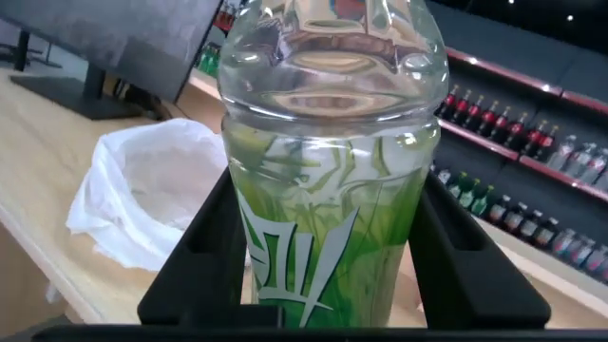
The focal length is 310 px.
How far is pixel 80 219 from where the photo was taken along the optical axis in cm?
37.5

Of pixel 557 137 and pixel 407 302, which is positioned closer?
pixel 407 302

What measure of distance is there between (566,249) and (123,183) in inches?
84.39

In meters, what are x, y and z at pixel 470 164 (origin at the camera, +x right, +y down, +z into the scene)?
(1.124, -0.035, 2.040)

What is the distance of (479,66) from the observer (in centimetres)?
184.3

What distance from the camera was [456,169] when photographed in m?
2.086

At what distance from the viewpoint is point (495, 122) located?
1872mm

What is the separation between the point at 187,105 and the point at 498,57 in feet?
6.650

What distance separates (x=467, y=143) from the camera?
203.1 centimetres

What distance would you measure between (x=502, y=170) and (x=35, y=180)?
224.7cm

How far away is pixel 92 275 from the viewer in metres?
0.355

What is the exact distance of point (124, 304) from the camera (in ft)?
1.111

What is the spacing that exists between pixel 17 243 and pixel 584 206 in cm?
243.8

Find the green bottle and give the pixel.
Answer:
[332, 191]

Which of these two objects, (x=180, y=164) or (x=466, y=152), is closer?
(x=180, y=164)

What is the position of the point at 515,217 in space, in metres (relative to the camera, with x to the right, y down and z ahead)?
(1.233, 0.272, 1.762)

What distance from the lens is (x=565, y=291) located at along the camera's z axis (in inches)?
18.33

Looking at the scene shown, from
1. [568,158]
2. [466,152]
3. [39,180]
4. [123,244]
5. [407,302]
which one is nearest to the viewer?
[123,244]
